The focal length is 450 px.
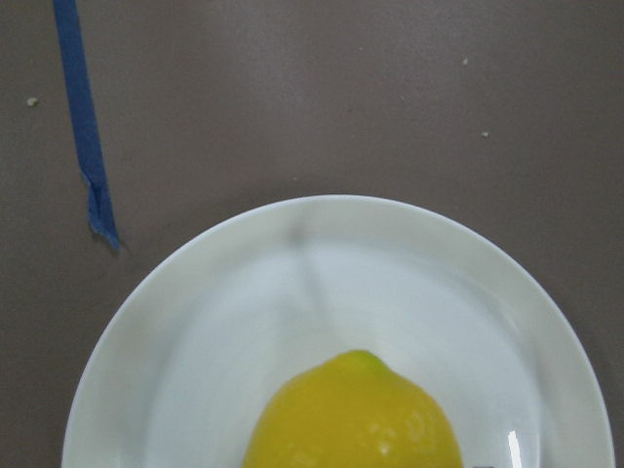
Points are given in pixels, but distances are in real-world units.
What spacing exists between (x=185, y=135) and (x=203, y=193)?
1.01 inches

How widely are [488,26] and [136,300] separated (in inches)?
7.13

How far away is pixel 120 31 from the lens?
0.190 m

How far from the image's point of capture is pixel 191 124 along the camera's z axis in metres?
0.185

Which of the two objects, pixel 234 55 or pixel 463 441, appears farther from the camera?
pixel 234 55

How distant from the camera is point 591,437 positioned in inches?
6.20

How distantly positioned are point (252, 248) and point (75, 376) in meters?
0.083

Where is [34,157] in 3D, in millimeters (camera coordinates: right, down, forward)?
(-112, -32, 182)

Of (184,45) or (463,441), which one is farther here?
(184,45)

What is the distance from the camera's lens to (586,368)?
0.524ft

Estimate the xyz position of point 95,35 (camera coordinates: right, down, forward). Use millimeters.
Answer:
(-91, -84, 190)

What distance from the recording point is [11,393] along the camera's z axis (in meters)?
0.169

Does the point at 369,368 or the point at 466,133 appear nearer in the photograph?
the point at 369,368

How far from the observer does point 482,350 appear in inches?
6.67

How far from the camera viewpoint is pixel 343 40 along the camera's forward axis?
19.2cm

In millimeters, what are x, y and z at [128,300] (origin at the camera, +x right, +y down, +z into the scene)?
(-63, 22, 156)

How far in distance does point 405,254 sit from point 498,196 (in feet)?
0.159

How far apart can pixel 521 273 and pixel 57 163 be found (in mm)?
184

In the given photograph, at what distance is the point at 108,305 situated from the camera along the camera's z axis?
0.174 m

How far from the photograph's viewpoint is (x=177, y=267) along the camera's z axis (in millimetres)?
160

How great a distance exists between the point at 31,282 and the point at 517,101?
0.209 m
